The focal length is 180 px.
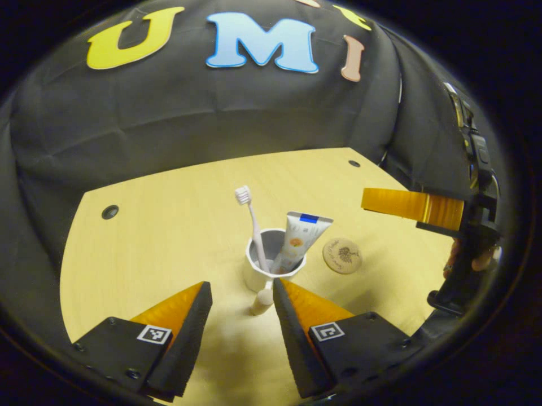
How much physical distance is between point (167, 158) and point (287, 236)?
52.9cm

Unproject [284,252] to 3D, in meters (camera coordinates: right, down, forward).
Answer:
(0.018, 0.067, 0.208)

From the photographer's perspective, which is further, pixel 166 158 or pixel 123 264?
pixel 166 158

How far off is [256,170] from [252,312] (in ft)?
1.497

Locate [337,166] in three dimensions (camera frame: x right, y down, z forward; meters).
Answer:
(0.267, -0.160, 0.663)

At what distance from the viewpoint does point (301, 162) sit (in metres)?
0.641

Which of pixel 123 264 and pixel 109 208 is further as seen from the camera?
pixel 109 208

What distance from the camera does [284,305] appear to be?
0.335 feet

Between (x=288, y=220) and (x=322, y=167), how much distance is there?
1.687 ft

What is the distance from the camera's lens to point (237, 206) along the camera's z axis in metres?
0.430

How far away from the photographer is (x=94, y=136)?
1.070 feet

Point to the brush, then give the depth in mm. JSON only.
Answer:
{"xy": [259, 247], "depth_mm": 220}

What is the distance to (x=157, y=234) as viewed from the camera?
1.060 feet

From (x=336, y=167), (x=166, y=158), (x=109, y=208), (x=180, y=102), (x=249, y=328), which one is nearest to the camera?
(x=249, y=328)

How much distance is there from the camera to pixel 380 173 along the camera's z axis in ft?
2.269

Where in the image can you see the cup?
[263, 270]

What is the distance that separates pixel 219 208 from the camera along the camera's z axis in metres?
0.413

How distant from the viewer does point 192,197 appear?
427 mm

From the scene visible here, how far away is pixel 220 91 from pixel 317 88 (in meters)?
0.366
